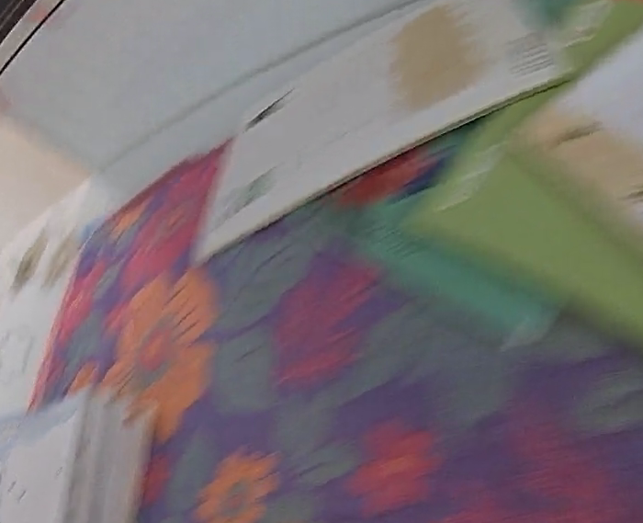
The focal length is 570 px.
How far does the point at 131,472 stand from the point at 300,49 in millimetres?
352

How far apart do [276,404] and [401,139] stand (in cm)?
14.0

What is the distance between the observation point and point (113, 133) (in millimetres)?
562

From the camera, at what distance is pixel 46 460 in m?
0.282

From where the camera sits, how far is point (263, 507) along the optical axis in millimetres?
222

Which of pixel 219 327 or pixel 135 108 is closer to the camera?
pixel 219 327

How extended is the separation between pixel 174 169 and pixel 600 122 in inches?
13.63

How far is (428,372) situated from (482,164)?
0.302ft

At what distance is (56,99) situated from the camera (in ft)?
1.704

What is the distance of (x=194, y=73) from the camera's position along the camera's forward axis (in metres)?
0.490

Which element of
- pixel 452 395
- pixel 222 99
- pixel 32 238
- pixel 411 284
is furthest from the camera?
pixel 32 238

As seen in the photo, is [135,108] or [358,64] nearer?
[358,64]

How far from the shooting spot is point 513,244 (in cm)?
20.7

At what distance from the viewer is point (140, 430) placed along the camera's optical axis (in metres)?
0.290

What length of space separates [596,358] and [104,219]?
1.526 feet

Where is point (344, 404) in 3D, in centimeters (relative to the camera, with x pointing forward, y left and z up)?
(22.6, -1.0, -5.8)

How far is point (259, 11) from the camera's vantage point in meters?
0.429

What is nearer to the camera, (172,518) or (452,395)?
(452,395)

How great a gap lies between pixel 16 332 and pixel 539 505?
1.857 feet

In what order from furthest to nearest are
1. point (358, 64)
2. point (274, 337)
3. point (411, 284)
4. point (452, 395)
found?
1. point (358, 64)
2. point (274, 337)
3. point (411, 284)
4. point (452, 395)

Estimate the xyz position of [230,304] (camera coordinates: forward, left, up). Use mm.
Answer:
(306, 49, -23)

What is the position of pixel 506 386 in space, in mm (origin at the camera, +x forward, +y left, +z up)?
(188, -65, -42)

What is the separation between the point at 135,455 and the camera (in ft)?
0.922
